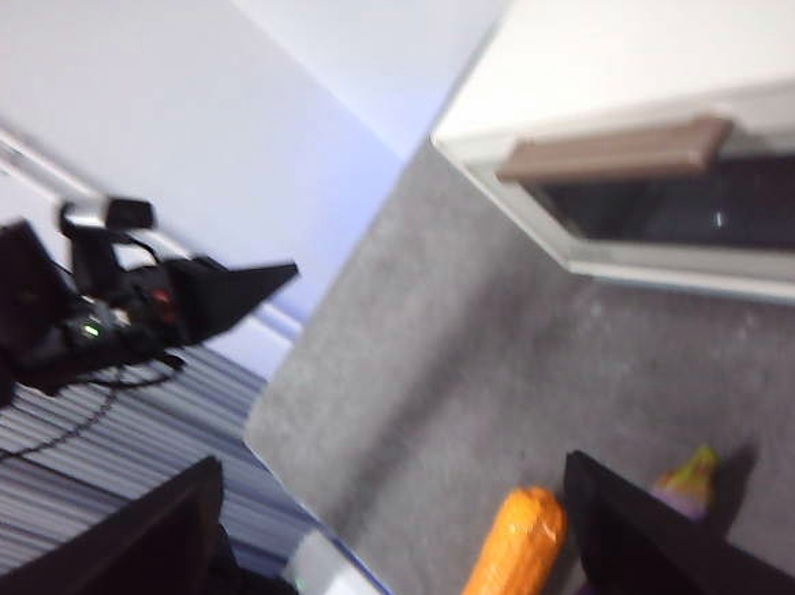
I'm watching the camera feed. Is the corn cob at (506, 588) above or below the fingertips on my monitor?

below

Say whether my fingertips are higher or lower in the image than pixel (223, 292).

lower

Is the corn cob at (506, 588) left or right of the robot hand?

right

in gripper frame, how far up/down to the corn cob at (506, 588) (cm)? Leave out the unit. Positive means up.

-22.8

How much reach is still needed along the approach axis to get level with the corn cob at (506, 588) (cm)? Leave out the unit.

20.3

